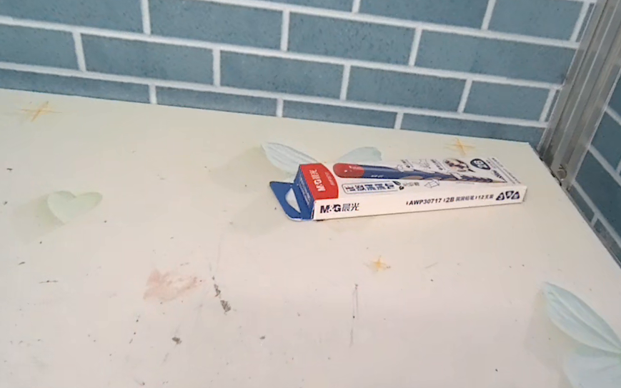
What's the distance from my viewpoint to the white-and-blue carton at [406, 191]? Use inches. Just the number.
14.4
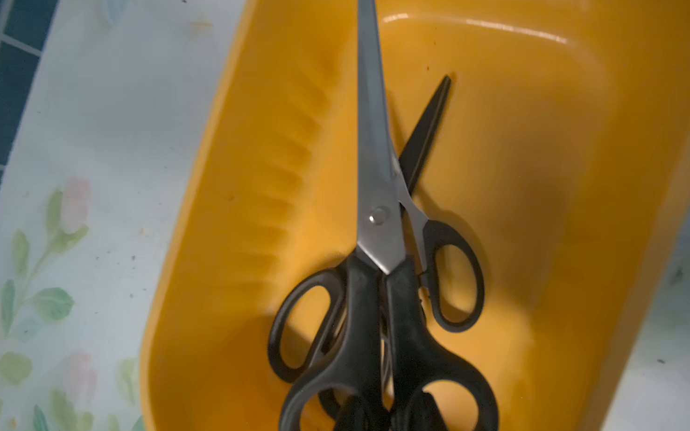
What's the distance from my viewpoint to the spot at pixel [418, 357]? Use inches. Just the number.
3.2
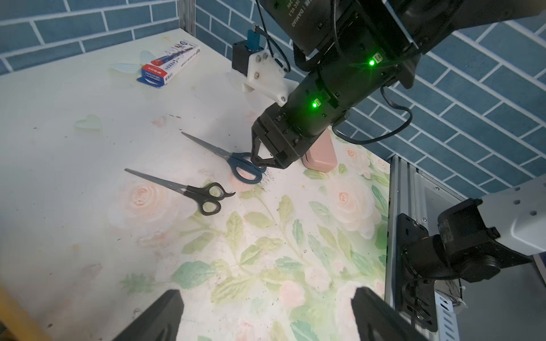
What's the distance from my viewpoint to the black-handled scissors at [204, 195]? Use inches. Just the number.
11.7
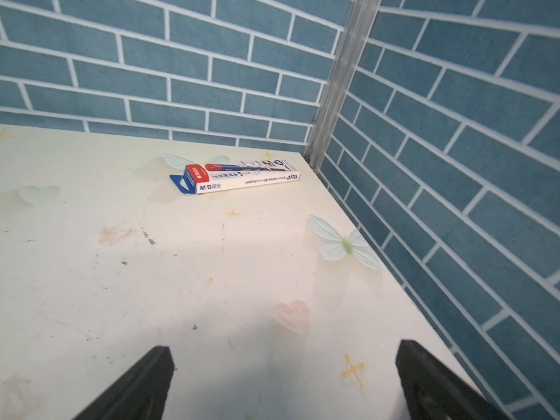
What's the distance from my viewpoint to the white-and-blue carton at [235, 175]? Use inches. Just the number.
13.9
